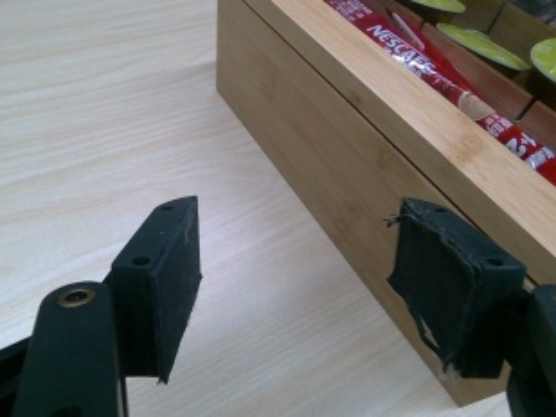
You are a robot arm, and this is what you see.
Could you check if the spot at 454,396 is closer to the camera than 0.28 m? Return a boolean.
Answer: True
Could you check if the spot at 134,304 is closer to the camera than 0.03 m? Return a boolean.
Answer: False
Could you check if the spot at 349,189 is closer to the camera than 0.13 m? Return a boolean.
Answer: False
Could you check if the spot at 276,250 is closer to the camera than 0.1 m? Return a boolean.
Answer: False
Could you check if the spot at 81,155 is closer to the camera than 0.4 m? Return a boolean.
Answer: True
